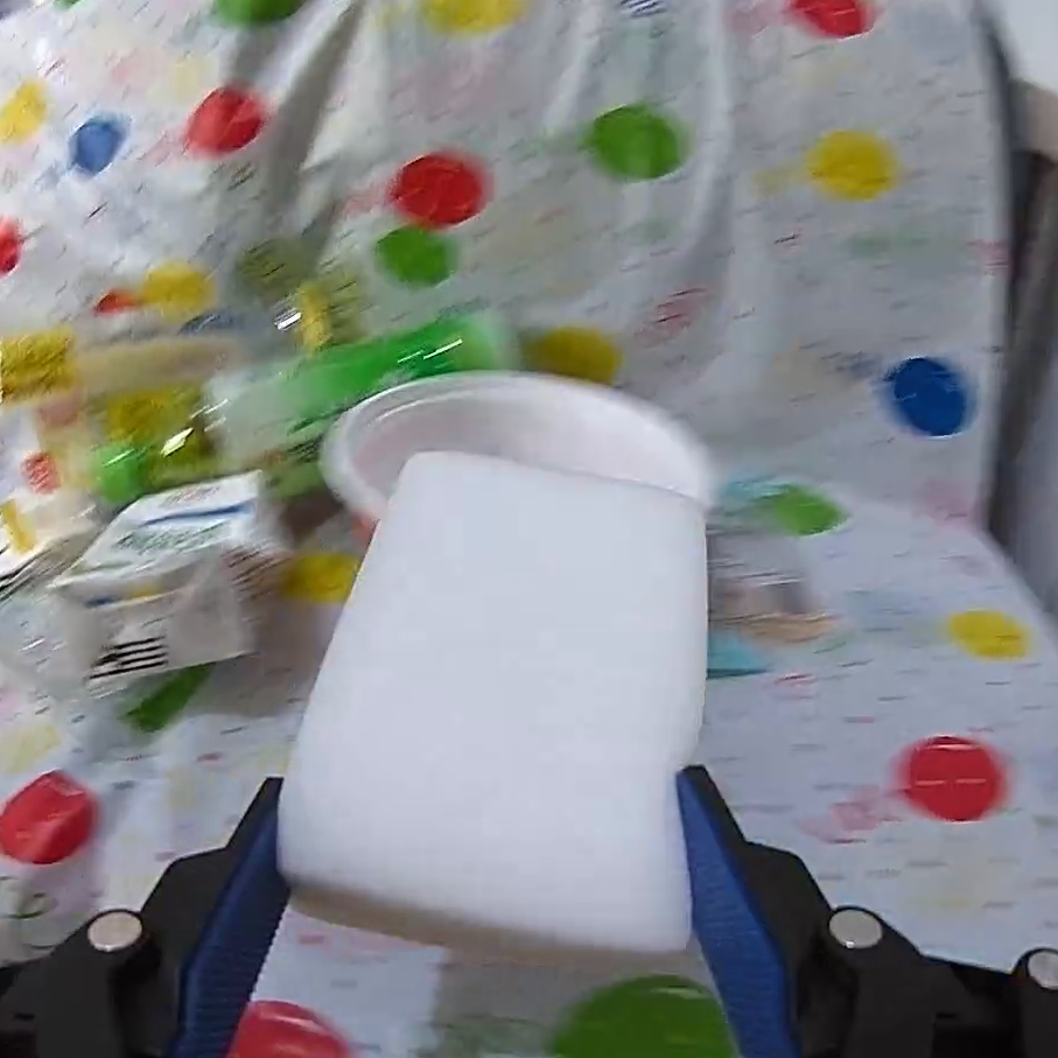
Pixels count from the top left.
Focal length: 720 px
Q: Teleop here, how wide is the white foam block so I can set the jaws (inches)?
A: Around 2.8 inches across.
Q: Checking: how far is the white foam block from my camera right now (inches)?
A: Around 5.0 inches.
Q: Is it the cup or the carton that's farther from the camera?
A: It's the cup.
